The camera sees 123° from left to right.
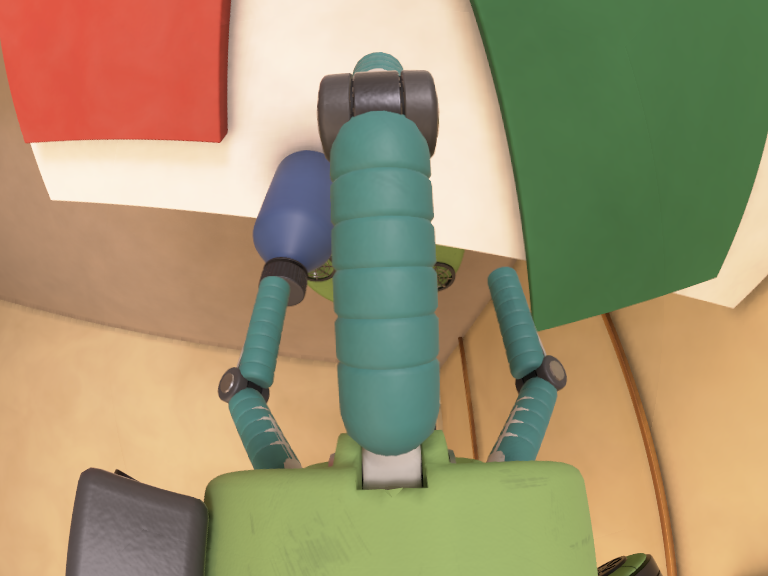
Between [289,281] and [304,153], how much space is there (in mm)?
112

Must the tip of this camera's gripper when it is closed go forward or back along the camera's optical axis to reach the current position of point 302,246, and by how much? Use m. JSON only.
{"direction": "forward", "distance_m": 0.076}

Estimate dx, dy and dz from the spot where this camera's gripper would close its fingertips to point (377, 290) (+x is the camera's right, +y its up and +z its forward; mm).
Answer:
(-1, -23, -90)

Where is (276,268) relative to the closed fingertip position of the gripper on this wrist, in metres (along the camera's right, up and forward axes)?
(-0.061, -0.012, 0.062)

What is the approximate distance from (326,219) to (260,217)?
0.04 meters

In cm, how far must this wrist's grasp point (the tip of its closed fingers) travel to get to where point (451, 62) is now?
15.4

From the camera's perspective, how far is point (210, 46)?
0.17m

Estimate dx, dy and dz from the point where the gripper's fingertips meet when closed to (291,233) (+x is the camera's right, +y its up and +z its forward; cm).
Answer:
(-5.5, 1.0, 7.3)

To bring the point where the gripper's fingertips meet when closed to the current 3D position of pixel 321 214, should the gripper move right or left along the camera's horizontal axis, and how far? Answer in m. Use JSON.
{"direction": "left", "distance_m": 0.039}

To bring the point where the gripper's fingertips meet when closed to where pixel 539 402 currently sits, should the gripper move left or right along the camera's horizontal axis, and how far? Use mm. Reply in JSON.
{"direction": "right", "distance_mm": 50}

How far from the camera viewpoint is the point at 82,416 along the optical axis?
1.39 m

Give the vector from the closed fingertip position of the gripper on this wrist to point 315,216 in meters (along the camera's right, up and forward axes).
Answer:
(-0.042, 0.021, 0.080)

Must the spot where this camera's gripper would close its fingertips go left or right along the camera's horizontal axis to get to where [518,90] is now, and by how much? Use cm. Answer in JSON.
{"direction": "right", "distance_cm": 9.0}

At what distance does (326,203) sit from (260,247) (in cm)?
5.1

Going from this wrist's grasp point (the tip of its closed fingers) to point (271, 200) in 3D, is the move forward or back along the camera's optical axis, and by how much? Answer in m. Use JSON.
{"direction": "forward", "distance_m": 0.084}

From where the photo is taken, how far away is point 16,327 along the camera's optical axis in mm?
1508

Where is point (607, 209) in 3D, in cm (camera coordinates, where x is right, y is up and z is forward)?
(20.5, 7.2, 27.7)

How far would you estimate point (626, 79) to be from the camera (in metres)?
0.18

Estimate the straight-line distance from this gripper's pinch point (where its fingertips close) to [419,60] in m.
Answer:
0.15

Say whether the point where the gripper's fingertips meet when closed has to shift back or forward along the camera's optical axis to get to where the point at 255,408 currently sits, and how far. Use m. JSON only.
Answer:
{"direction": "back", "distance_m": 0.022}
